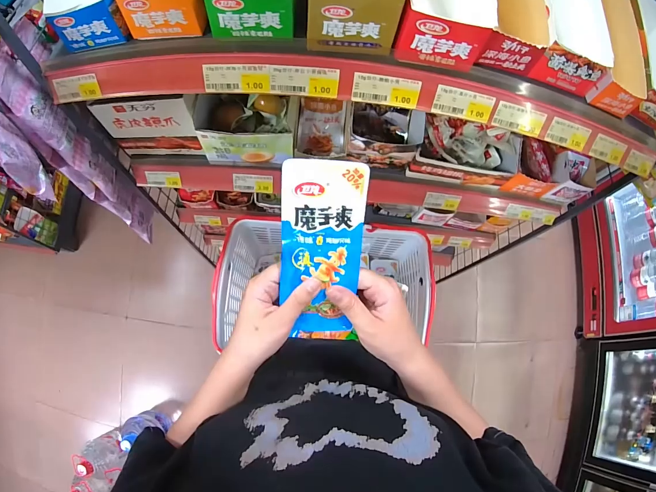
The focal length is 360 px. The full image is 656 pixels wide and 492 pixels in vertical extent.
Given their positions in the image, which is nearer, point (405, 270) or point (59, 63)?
point (59, 63)

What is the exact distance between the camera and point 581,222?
1581mm

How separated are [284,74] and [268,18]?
0.182ft

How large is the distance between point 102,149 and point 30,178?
0.584 feet

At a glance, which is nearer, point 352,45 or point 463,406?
point 352,45

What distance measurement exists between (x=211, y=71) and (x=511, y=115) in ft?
0.94

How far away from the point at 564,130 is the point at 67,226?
174.1 cm

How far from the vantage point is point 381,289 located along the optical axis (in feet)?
1.01

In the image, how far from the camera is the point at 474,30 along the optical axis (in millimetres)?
229

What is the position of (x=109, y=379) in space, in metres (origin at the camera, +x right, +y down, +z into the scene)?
(-0.933, 0.585, 1.253)

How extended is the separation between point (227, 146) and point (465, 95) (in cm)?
30.2

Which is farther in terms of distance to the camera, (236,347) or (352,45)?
(236,347)

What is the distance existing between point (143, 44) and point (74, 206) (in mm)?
1447

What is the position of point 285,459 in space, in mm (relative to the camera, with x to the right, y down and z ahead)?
(-28, 161, 233)

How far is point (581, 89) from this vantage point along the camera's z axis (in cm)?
28.5

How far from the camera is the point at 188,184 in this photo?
651 millimetres

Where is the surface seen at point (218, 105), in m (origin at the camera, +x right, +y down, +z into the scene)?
(-0.153, -0.203, 0.468)

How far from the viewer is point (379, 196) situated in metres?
0.74

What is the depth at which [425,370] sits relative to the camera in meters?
0.32

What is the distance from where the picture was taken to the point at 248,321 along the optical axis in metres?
0.30

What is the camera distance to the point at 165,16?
0.758 feet
